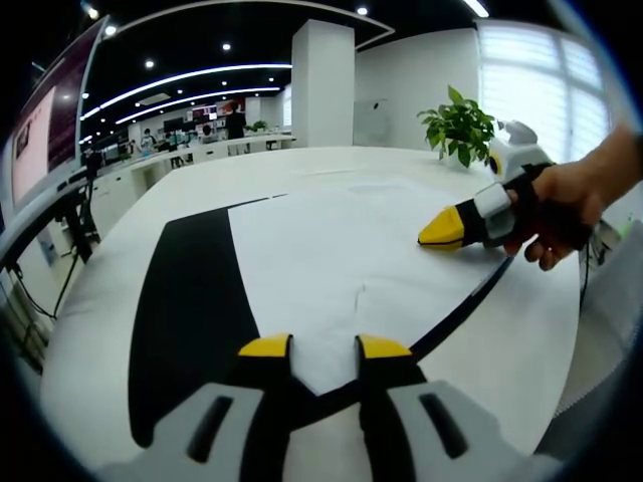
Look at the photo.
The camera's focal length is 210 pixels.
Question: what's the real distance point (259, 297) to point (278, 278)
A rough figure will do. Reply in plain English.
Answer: The distance of point (259, 297) from point (278, 278) is about 25 millimeters.

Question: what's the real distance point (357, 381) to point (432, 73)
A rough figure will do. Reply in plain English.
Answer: The distance of point (357, 381) from point (432, 73) is about 3296 millimeters.

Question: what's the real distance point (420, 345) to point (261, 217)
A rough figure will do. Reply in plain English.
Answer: The distance of point (420, 345) from point (261, 217) is about 236 millimeters.

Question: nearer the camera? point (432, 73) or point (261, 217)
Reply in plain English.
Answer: Of point (432, 73) and point (261, 217), the shallower in depth is point (261, 217).

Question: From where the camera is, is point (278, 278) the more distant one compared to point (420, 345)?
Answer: yes

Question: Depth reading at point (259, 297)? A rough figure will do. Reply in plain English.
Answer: The image puts point (259, 297) at a depth of 152 millimeters.

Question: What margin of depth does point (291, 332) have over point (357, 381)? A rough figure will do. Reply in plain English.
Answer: The camera's distance to point (291, 332) is greater than its distance to point (357, 381) by 28 millimeters.

